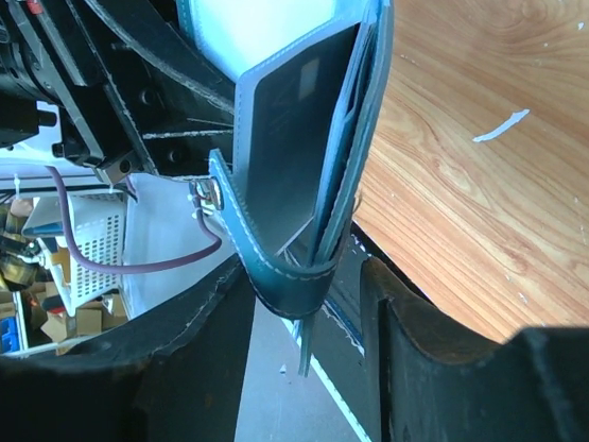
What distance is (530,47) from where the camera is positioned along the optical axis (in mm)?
206

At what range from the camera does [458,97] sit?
24.2cm

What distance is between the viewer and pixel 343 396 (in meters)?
0.357

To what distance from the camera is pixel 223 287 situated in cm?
11.1

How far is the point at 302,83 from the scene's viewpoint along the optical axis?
0.109 m

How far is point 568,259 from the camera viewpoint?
0.664 feet

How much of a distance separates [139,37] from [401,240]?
193 mm

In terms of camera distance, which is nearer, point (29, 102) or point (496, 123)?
point (496, 123)

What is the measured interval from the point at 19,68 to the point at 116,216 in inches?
26.92

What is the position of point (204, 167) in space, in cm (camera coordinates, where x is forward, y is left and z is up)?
(21.2, 4.1, 2.5)

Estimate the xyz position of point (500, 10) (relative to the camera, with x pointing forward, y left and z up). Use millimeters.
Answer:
(216, -103, 105)

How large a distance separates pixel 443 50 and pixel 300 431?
341 millimetres

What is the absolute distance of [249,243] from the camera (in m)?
0.110

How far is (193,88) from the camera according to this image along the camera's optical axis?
177 millimetres

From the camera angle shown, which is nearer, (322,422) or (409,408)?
(409,408)

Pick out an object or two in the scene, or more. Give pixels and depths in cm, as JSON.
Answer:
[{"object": "dark card", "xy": [288, 134], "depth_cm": 11.6}]

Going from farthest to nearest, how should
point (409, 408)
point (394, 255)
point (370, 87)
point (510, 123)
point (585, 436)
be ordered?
point (394, 255), point (510, 123), point (370, 87), point (409, 408), point (585, 436)

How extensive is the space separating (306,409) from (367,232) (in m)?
0.185
